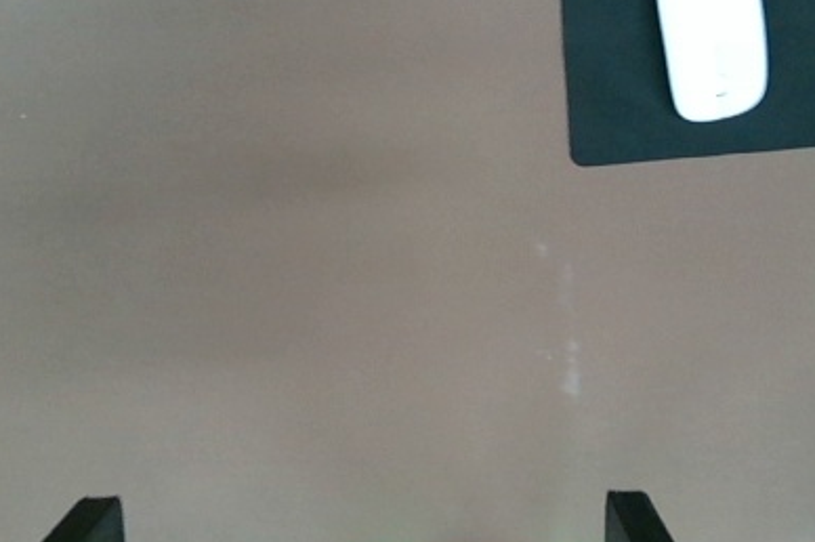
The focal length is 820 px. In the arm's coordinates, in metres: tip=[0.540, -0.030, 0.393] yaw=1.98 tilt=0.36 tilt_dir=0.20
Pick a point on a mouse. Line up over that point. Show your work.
Mouse: at (711, 30)
Where the gripper would land: (448, 34)
Offset right in the picture ≈ 0.161 m
Offset up in the picture ≈ 0.004 m
Picture right, in the arm's axes = (cos(yaw), sin(yaw)) = (cos(1.98), sin(1.98)) = (-0.398, 0.917)
Picture up, in the arm's axes = (-sin(yaw), cos(yaw)) = (-0.917, -0.398)
Move = offset right × picture right + offset up × picture up = 0.161 × (-0.398, 0.917) + 0.004 × (-0.917, -0.398) = (-0.068, 0.146) m
Goal = tip + move = (0.540, -0.030) + (-0.068, 0.146) = (0.472, 0.116) m
Distance to move = √((-0.068)² + 0.146²) = 0.161 m
Lined up to begin with (within 0.02 m)? 0.161 ≥ 0.02, so no
